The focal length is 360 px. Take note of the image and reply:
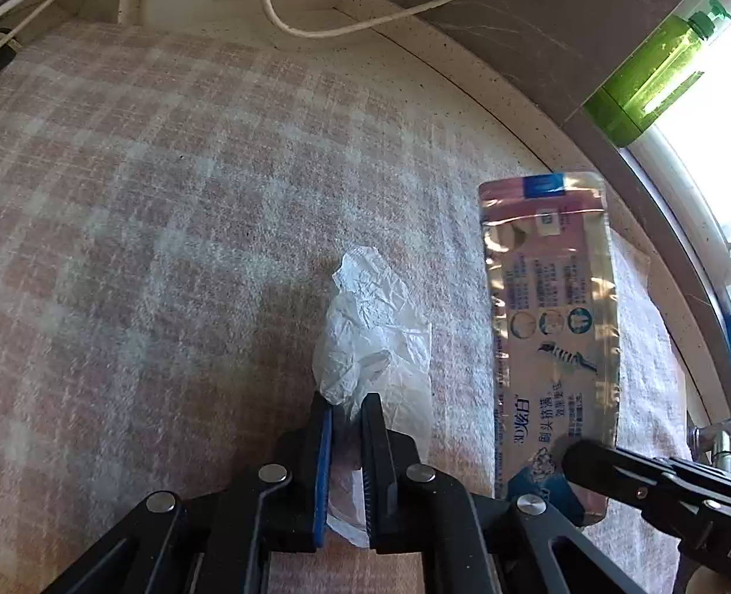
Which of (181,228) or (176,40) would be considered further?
(176,40)

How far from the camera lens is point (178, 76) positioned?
17.8 centimetres

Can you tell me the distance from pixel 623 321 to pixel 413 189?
0.725 feet

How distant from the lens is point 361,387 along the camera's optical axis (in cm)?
11.4

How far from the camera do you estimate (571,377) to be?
0.125 meters

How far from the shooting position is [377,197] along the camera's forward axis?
0.200 meters

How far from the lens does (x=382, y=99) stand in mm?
248

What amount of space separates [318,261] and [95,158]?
0.418ft

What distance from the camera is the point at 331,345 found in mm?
118

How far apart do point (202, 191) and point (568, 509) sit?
21.2 cm

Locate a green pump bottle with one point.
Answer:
(652, 72)

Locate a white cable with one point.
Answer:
[315,34]

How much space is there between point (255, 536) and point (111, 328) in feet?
0.322

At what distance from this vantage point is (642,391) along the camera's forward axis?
0.766 feet

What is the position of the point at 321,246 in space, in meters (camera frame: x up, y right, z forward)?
(0.024, -0.020, 0.167)

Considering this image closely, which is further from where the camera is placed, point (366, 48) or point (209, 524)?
point (366, 48)

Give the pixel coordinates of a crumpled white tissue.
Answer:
(372, 330)

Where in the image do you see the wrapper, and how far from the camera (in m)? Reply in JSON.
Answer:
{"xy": [553, 324], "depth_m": 0.128}

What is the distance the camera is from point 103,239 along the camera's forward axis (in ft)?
0.395

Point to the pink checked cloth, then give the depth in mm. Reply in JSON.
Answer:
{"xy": [109, 236], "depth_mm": 122}

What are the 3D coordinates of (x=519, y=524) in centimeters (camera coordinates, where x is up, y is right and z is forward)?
(-4.5, 3.2, 5.7)

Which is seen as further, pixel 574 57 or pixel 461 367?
pixel 574 57
